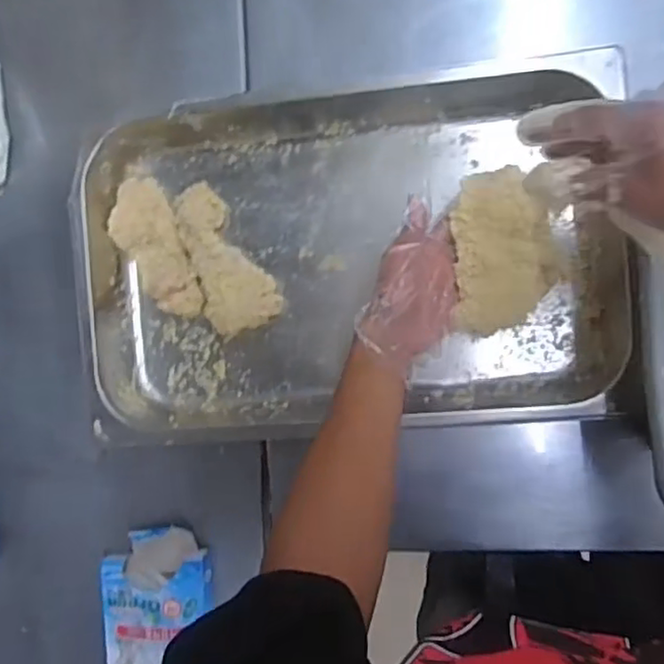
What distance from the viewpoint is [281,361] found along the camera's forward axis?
663mm

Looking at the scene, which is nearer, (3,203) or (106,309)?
(106,309)

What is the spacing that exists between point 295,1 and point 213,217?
24.2 centimetres

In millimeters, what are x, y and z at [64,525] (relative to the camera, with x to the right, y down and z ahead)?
(-297, 215, 714)

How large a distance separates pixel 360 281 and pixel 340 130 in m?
0.155

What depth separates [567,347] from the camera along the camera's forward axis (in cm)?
62.3

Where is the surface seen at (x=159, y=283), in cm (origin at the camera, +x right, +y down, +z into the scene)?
(-17.3, -4.9, 64.5)

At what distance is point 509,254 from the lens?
0.584m

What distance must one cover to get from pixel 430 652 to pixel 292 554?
0.353 feet

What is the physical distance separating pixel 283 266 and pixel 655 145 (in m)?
0.386

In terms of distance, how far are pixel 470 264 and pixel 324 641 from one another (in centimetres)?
34.2

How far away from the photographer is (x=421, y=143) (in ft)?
2.077

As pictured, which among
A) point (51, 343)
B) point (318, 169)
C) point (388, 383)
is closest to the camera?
point (388, 383)

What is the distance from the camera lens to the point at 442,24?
0.648 m

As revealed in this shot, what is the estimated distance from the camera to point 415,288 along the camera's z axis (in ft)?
1.806

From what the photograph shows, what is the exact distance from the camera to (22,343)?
2.408 feet

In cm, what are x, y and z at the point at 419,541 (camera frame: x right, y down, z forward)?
(10.0, 24.0, 73.4)

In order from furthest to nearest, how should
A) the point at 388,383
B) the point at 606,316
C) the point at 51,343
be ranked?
the point at 51,343 → the point at 606,316 → the point at 388,383

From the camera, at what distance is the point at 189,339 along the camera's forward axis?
68.1cm

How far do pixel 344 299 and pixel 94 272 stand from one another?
250mm

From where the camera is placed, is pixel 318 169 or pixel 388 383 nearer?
pixel 388 383

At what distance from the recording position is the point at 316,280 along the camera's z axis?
659 mm

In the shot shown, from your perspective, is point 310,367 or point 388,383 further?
point 310,367
